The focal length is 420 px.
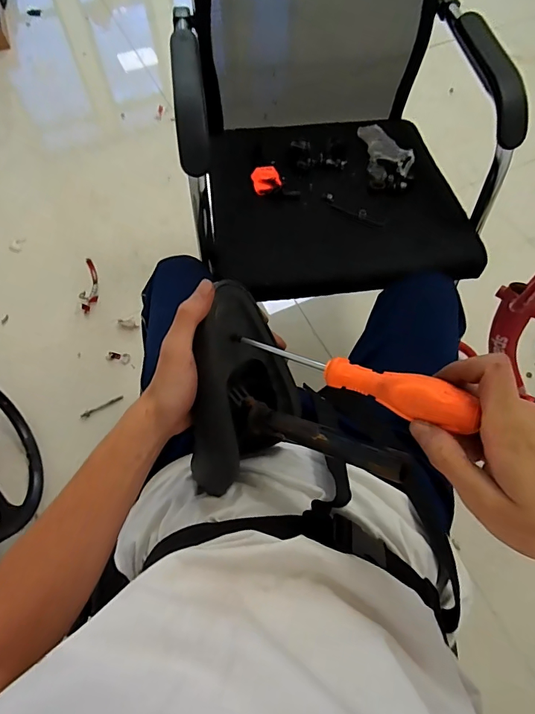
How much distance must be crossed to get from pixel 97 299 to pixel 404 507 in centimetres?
105.3

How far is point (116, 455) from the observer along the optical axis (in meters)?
0.342

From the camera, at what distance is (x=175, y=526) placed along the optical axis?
1.310ft

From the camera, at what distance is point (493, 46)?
67.7cm

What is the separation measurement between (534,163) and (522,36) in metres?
0.560

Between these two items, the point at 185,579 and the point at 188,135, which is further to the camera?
the point at 188,135

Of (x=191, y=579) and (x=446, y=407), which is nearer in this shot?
(x=446, y=407)

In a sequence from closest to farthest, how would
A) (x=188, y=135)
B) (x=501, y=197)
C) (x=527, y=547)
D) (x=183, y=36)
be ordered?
(x=527, y=547)
(x=188, y=135)
(x=183, y=36)
(x=501, y=197)

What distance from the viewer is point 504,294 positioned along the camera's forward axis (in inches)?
31.90

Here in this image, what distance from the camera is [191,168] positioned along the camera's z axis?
2.024 feet

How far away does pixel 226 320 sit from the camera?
360 millimetres

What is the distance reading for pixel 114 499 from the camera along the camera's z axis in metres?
0.343

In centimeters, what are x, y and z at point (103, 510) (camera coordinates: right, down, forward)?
(-13.3, 12.5, 34.0)

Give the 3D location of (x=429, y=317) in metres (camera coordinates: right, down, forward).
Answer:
(0.238, -0.059, 0.615)

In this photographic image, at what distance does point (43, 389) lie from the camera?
1094 millimetres

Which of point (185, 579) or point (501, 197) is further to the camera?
point (501, 197)

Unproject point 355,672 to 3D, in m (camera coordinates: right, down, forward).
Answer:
(0.057, 0.203, 0.270)

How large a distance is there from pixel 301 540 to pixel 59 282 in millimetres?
1155

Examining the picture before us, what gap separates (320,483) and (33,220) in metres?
1.362

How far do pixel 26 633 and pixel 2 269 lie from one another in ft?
4.044

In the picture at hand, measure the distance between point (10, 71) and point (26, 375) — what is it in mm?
1553

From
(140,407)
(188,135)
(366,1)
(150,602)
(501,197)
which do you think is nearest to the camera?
(150,602)

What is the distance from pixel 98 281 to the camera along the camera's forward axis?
123.6 cm
